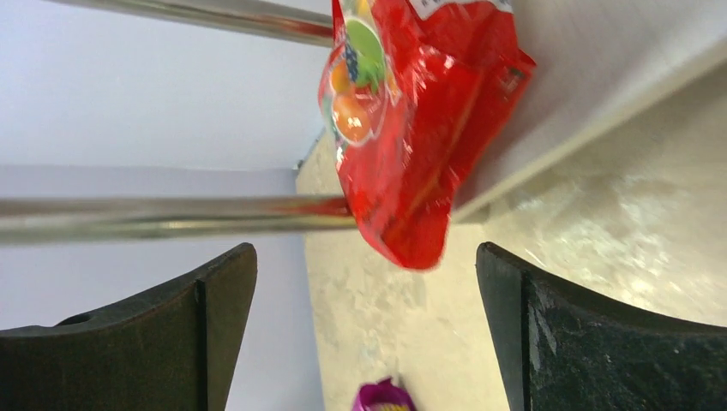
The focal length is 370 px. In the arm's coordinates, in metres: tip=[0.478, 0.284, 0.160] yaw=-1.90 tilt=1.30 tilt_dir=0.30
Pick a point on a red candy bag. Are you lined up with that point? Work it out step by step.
Red candy bag: at (428, 70)
Spot straight below the gripper: (596, 237)
Error right in the image ≈ 0.030 m (as if seen from straight overhead; perspective puts the point's pixel left of the landing spot)
Error up in the image ≈ 0.063 m
Image right, in the arm's axes = (cos(yaw), sin(yaw)) = (cos(-1.90), sin(-1.90)) = (-0.323, -0.946)
Image up, in the arm's axes = (-sin(yaw), cos(yaw)) = (0.946, -0.323)
Move = error right * image right + error up * image up = 0.030 * (-0.323, -0.946) + 0.063 * (0.946, -0.323) = (0.050, -0.049) m
Target = tip + move = (0.478, 0.284) + (0.050, -0.049) = (0.528, 0.235) m
Distance to move = sqrt(0.050^2 + (-0.049)^2) = 0.070 m
Lined up (within 0.02 m)? 0.070 >= 0.02, so no
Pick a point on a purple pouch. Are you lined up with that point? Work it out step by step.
Purple pouch: at (382, 393)
Spot straight below the gripper: (596, 237)
Error right in the image ≈ -0.216 m
Error up in the image ≈ -0.179 m
Image right, in the arm's axes = (cos(yaw), sin(yaw)) = (cos(-1.90), sin(-1.90)) = (-0.323, -0.946)
Image up, in the arm's axes = (-sin(yaw), cos(yaw)) = (0.946, -0.323)
Move = error right * image right + error up * image up = -0.216 * (-0.323, -0.946) + (-0.179) * (0.946, -0.323) = (-0.100, 0.262) m
Target = tip + move = (0.478, 0.284) + (-0.100, 0.262) = (0.378, 0.546) m
Distance to move = sqrt((-0.100)^2 + 0.262^2) = 0.280 m
Lined up (within 0.02 m)? 0.280 >= 0.02, so no
